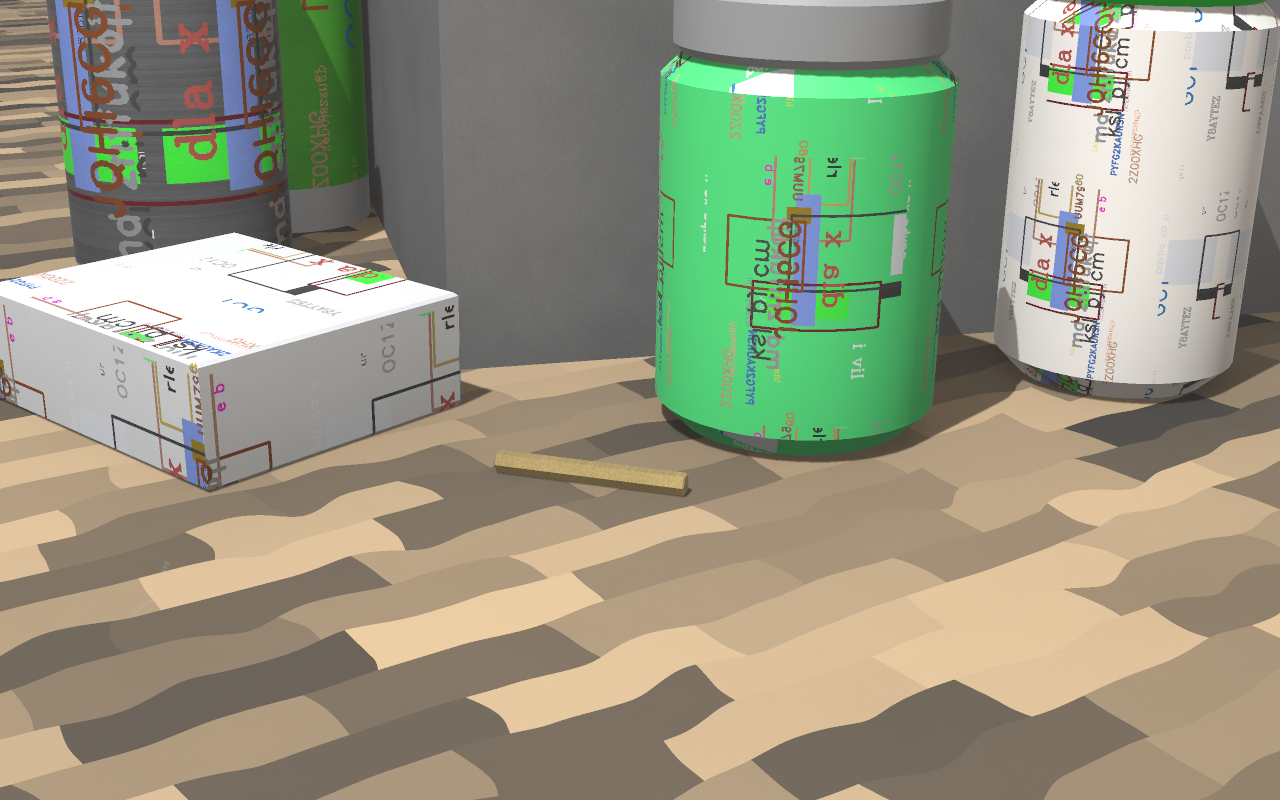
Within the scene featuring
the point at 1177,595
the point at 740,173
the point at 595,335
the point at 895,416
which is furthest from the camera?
the point at 595,335

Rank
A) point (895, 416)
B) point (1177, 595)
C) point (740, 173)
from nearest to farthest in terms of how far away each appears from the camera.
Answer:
1. point (1177, 595)
2. point (740, 173)
3. point (895, 416)

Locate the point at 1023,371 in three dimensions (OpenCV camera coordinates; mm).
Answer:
(99, -7, 407)

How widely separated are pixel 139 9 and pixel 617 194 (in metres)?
0.151

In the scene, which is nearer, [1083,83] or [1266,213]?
[1083,83]

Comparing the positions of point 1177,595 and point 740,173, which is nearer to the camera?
point 1177,595

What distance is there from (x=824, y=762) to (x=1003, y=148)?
235 millimetres

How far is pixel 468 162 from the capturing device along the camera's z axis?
0.389m

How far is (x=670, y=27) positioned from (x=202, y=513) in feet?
0.545

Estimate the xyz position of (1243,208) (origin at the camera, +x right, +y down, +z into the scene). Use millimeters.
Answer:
(145, -46, 378)

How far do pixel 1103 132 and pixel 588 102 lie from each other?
12.4 cm

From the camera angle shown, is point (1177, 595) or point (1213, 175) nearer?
point (1177, 595)

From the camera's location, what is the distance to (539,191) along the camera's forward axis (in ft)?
1.298

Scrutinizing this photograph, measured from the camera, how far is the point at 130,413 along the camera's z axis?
341 mm

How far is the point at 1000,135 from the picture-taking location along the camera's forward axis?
423 mm

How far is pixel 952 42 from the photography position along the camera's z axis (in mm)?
411

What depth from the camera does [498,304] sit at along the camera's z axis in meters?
0.403

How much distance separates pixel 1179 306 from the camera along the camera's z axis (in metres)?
0.378

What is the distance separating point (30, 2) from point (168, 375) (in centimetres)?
100.6

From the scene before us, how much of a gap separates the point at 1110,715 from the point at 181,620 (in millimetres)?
158

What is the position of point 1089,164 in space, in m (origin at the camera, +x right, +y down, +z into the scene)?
(0.106, -0.056, 0.372)

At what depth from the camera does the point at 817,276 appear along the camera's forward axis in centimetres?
33.3

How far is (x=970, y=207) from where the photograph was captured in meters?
0.428
